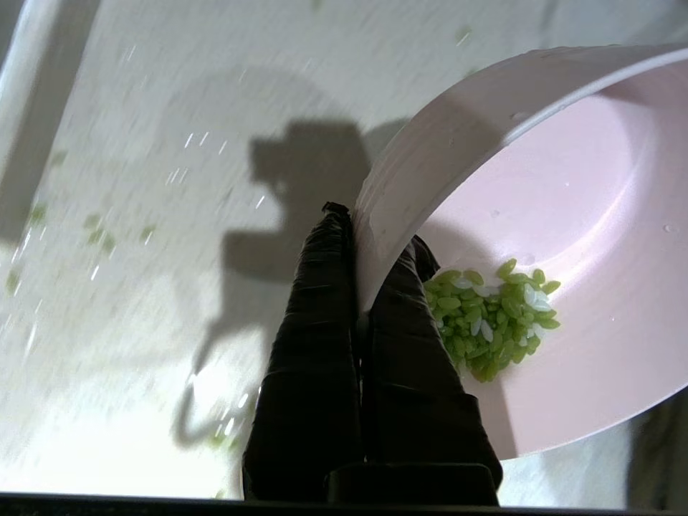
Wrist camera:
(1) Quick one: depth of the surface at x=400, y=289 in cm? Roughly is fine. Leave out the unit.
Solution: 11
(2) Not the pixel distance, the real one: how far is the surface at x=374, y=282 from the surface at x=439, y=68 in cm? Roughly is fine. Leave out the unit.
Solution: 29
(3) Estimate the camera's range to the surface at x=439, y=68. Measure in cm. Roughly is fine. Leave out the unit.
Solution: 35
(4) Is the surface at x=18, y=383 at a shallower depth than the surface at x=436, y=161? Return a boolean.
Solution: False
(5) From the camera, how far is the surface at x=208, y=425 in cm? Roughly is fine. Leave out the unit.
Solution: 28
